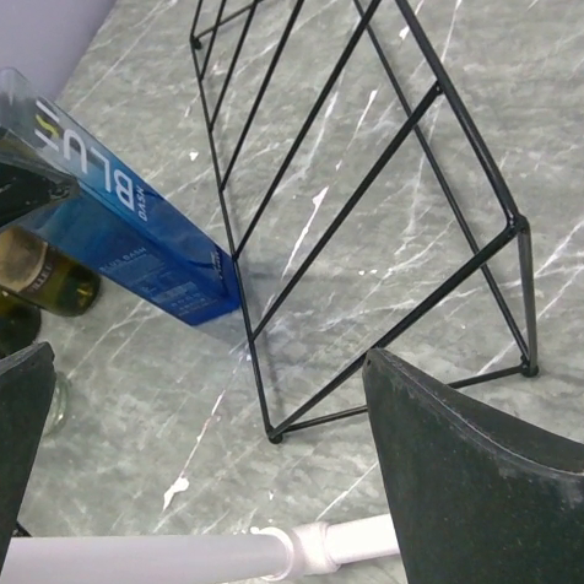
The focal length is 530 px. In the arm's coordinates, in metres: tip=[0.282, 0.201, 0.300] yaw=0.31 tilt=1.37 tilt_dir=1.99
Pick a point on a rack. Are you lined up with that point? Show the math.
Rack: at (514, 232)
Spot straight below the gripper: (423, 479)
Offset right in the image ≈ 0.086 m
Offset up in the image ≈ 0.063 m
Image right, in the arm's axes = (cos(yaw), sin(yaw)) = (cos(0.31), sin(0.31)) = (0.952, 0.305)
Image up, in the arm's axes = (-sin(yaw), cos(yaw)) = (-0.305, 0.952)
Move = offset right · image right + offset up · image up = 0.086 · (0.952, 0.305) + 0.063 · (-0.305, 0.952) = (0.063, 0.086) m
Goal = tip + move = (0.282, 0.201) + (0.063, 0.086) = (0.345, 0.287) m
Length of the move = √(0.063² + 0.086²) = 0.107 m
Lined up (within 0.02 m)? 0.107 ≥ 0.02, so no
